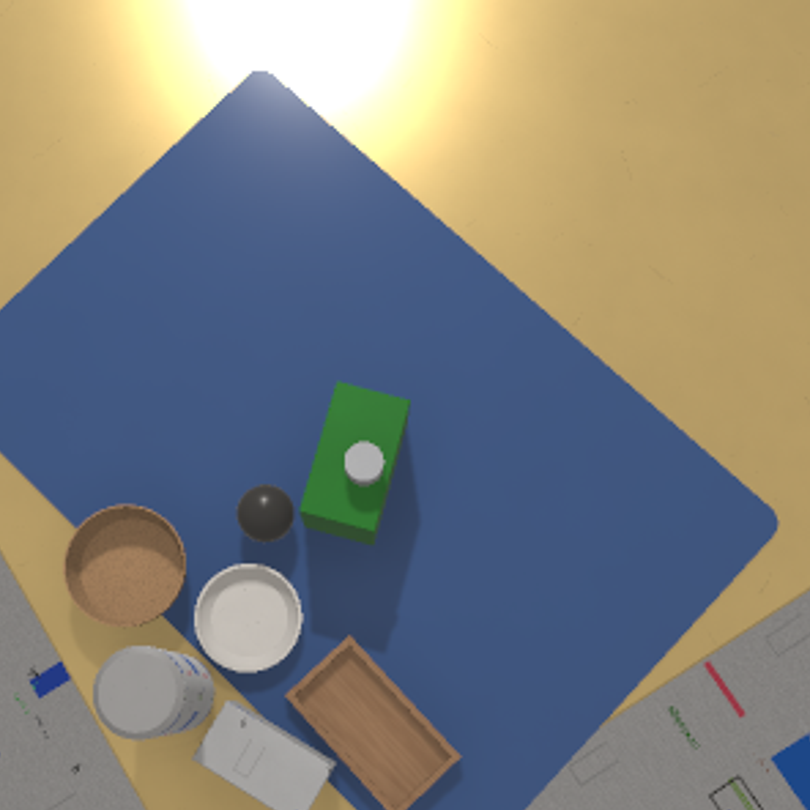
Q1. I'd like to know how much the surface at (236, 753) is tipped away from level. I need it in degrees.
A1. 0 deg

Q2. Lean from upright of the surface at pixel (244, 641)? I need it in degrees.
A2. 88 deg

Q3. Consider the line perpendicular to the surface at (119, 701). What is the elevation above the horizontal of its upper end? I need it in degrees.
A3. 90 deg

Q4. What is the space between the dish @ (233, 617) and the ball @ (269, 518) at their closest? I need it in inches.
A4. 0.6 inches

